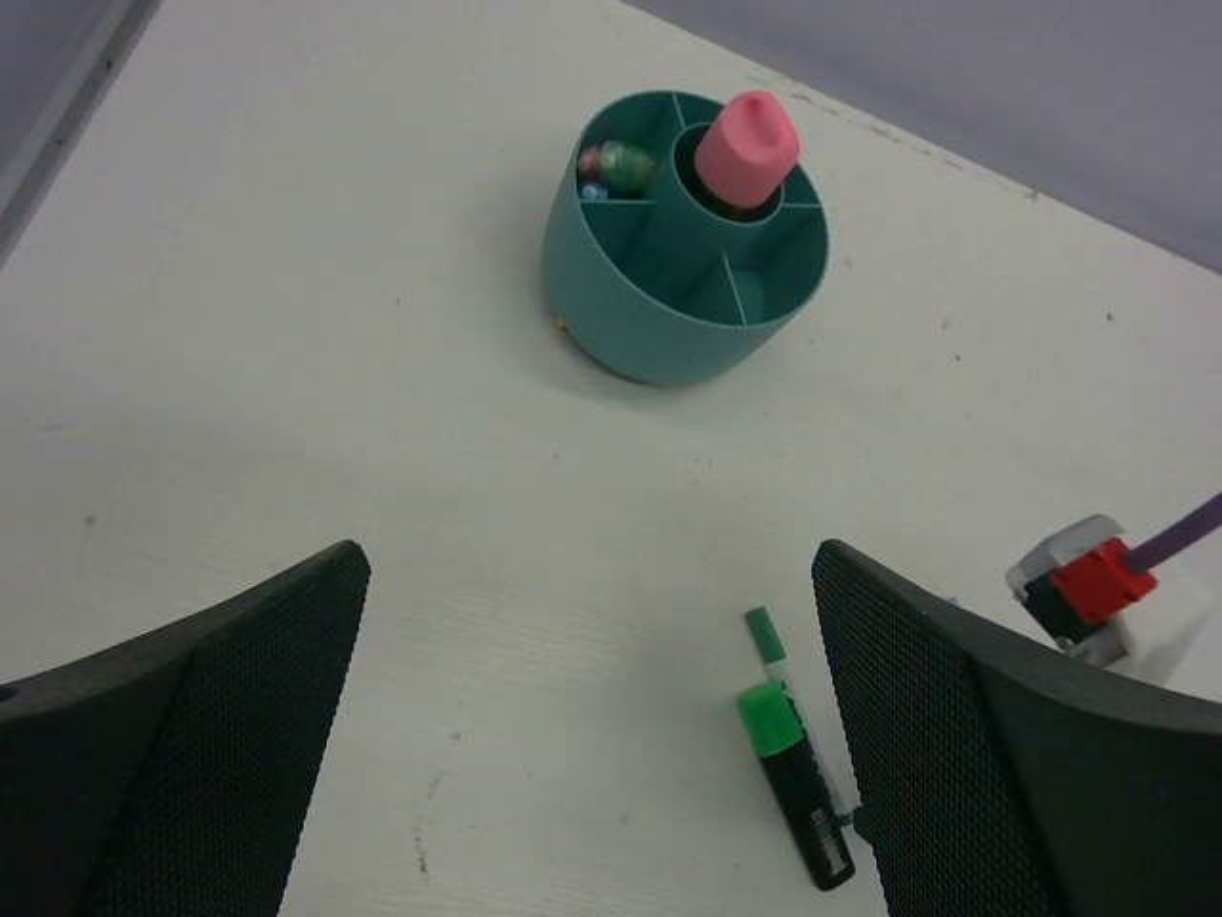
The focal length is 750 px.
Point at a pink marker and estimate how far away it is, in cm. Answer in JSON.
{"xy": [749, 151], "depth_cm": 33.3}
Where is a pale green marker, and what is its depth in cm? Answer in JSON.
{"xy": [766, 639], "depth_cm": 41.8}
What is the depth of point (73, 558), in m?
0.33
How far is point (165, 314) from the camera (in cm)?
37.3
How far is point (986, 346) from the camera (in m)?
0.57
